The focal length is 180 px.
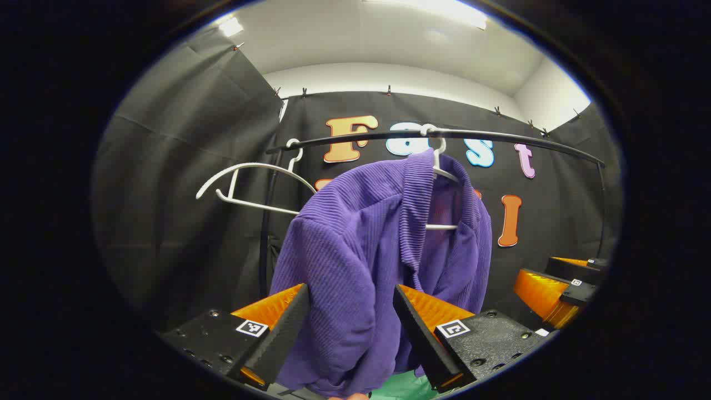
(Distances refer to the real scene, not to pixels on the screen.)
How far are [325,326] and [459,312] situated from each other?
11.6 centimetres

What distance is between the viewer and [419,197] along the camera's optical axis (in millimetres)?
197

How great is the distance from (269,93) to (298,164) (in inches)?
22.26

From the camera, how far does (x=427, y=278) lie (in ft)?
0.820

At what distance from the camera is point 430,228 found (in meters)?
0.236

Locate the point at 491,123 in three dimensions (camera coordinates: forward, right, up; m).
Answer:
(0.746, 0.843, 0.557)

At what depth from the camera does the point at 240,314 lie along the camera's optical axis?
0.069 metres

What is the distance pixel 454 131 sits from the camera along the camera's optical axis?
0.842 ft

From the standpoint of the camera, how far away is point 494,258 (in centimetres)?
63.0

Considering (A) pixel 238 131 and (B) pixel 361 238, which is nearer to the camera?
(B) pixel 361 238

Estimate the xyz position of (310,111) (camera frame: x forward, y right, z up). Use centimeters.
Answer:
(89.4, -26.3, 61.2)

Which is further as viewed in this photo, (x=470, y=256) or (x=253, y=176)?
(x=253, y=176)

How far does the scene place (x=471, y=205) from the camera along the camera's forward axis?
24.7 centimetres

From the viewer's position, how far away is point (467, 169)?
71.7 centimetres

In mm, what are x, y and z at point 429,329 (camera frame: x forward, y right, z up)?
(65, 39, -76)

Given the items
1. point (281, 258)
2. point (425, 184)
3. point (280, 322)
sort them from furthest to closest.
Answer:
point (425, 184), point (281, 258), point (280, 322)

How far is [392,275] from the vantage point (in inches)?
7.15

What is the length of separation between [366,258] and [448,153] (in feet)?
2.582

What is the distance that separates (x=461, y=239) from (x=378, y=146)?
2.206ft

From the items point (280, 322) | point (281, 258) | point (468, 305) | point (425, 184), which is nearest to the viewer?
point (280, 322)

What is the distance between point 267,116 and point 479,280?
117.3 centimetres

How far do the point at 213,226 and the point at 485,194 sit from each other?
1.181 m

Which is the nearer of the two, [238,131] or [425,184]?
[425,184]
